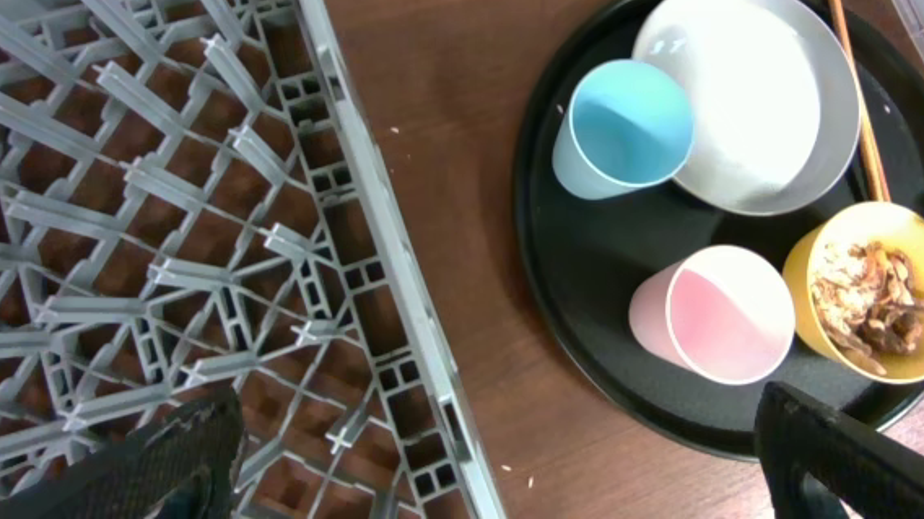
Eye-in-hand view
Measure how far the light-blue cup is from the gripper's fingertips. 28.9 cm
Align with the round yellow bowl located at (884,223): left or right? right
Is the gripper more to the left than the dishwasher rack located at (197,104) is? no
how far forward must the claw go to be level with the dishwasher rack 27.7 cm
Estimate the left/right move needed to align the gripper with the round tray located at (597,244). right by 6.7 cm
